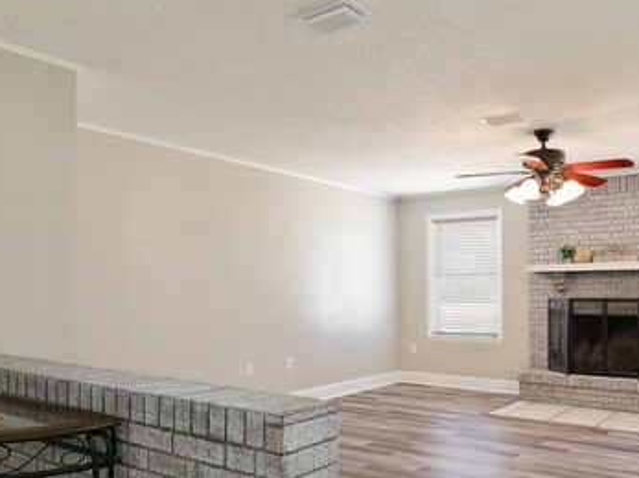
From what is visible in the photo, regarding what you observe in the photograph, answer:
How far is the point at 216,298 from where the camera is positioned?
546cm

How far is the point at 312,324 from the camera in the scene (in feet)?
20.9

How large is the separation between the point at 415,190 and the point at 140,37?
14.9 ft

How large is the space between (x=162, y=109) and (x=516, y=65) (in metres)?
2.36

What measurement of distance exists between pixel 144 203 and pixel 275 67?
2123 millimetres

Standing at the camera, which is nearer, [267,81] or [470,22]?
[470,22]

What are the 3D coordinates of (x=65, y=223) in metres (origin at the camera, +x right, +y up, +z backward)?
(-1.37, 0.07, -3.46)

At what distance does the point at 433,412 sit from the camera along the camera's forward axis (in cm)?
561

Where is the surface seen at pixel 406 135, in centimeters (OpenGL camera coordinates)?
(70, 81, -465)

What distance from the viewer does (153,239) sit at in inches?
199

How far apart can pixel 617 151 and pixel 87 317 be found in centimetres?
459

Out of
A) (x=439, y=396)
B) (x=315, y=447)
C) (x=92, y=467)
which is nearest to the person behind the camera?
(x=315, y=447)

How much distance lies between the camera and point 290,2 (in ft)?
8.71

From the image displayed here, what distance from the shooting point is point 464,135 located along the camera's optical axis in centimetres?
457

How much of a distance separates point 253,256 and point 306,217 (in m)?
0.87

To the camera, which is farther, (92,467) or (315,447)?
(92,467)

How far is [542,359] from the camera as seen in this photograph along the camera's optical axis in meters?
6.31

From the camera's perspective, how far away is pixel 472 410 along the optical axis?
18.5 feet

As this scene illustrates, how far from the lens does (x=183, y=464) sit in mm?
1619

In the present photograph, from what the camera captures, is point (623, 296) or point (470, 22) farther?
point (623, 296)

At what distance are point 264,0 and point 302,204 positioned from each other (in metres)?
3.79

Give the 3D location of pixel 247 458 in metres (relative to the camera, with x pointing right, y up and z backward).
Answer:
(-0.17, -0.55, -1.44)

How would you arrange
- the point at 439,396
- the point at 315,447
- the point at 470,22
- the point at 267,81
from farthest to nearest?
the point at 439,396 > the point at 267,81 > the point at 470,22 > the point at 315,447
